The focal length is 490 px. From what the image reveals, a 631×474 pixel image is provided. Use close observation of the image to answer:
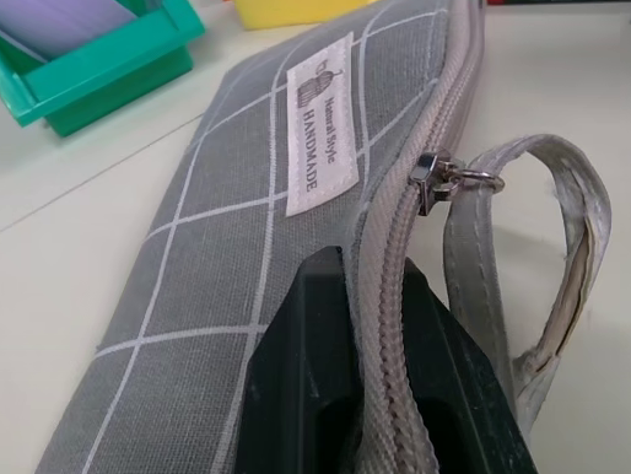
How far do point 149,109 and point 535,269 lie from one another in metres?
0.260

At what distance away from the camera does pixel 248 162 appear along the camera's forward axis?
0.517 ft

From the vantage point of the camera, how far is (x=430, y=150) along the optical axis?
87 millimetres

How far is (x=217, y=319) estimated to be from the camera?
12.0cm

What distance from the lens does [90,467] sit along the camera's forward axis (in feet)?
0.353

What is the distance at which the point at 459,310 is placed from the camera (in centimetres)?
9.1

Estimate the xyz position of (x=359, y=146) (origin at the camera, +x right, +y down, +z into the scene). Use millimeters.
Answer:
(11, -23, 124)

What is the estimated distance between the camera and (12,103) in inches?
10.68

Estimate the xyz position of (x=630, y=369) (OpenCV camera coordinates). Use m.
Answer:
(0.066, 0.028, 0.103)

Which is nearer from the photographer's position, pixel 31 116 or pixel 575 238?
pixel 575 238

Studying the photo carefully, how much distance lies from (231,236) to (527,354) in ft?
0.267

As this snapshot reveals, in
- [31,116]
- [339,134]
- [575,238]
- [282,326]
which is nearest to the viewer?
[282,326]

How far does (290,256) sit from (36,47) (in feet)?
0.908

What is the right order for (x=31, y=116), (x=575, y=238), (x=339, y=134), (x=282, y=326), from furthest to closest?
(x=31, y=116)
(x=339, y=134)
(x=575, y=238)
(x=282, y=326)

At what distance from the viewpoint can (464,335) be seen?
0.067 metres

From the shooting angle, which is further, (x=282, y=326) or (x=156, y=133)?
(x=156, y=133)

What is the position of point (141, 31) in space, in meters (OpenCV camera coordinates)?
(-0.106, -0.126, 0.289)

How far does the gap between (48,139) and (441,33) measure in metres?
0.288

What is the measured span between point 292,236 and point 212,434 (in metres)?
0.049

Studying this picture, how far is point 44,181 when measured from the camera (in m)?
0.276

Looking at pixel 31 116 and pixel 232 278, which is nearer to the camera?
pixel 232 278

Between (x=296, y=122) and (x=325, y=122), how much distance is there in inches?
0.59

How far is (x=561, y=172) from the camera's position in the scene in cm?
9.8
